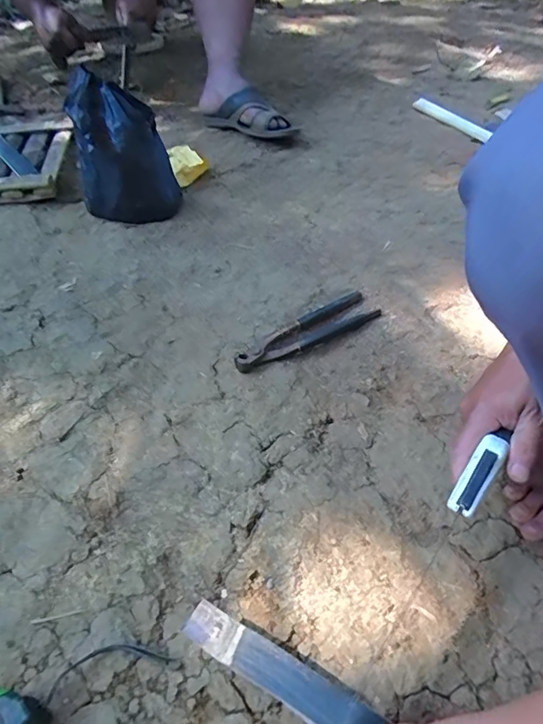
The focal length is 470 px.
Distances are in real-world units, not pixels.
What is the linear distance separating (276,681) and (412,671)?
11.8cm

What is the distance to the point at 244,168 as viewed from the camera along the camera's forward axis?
0.962 m

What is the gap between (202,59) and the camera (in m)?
1.384

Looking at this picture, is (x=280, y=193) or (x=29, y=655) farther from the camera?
(x=280, y=193)

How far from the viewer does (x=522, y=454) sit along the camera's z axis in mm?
397

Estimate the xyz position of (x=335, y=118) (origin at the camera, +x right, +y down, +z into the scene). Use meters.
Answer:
(0.152, -0.575, 1.116)

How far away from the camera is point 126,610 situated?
435 mm

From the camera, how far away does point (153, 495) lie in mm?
502

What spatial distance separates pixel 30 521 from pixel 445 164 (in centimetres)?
97.4

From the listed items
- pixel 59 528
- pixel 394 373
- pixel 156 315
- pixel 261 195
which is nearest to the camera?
pixel 59 528

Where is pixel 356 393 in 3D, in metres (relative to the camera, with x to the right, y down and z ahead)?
(0.106, 0.039, 0.585)

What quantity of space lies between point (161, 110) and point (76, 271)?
61.8cm

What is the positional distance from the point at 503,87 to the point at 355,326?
101.5 cm

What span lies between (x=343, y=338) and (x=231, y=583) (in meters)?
0.343

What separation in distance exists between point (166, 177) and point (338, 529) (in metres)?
0.647

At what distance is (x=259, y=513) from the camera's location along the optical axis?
1.600 feet

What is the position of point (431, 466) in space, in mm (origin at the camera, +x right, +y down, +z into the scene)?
(171, 111, 504)

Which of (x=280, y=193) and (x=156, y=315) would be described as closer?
(x=156, y=315)

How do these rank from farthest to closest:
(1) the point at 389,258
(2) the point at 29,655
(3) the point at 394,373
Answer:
(1) the point at 389,258, (3) the point at 394,373, (2) the point at 29,655

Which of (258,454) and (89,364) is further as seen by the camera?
(89,364)

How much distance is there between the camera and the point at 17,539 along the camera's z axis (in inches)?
18.59

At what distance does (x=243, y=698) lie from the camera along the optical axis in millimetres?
390

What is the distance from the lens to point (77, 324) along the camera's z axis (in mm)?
654
